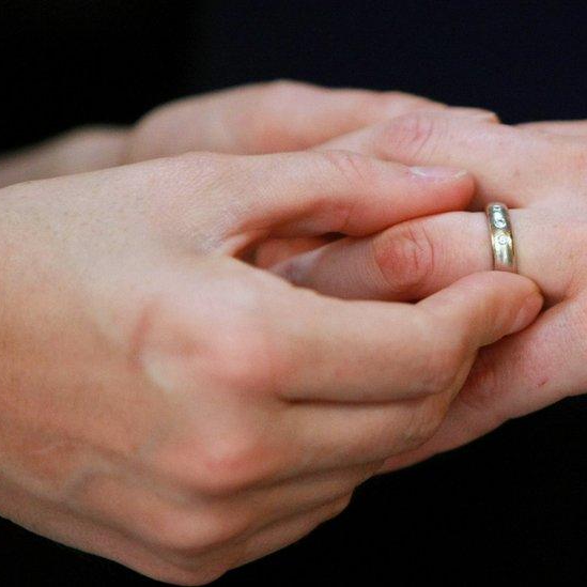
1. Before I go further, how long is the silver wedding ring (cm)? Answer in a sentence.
I'd say 2.0 cm.
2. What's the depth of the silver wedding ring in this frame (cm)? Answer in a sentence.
It's about 39.7 cm away.
